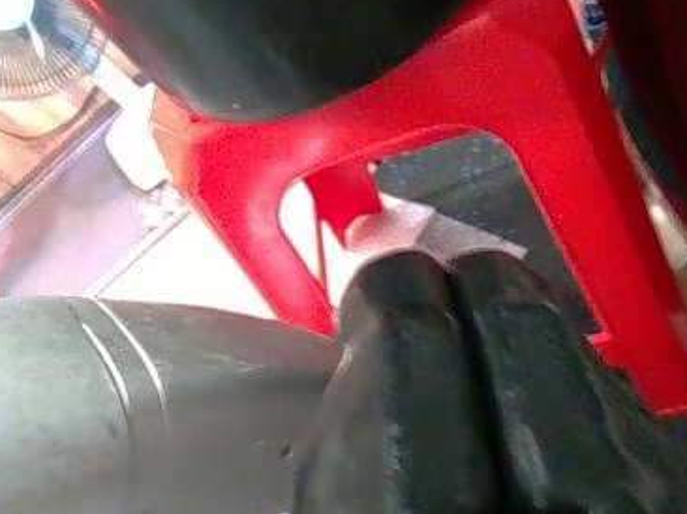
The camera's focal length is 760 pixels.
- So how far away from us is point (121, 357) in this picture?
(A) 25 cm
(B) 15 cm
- A
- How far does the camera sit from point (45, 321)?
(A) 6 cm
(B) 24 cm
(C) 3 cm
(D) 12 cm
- B
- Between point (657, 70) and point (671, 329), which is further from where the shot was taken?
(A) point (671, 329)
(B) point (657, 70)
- A
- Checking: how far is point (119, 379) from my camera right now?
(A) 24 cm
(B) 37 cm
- A
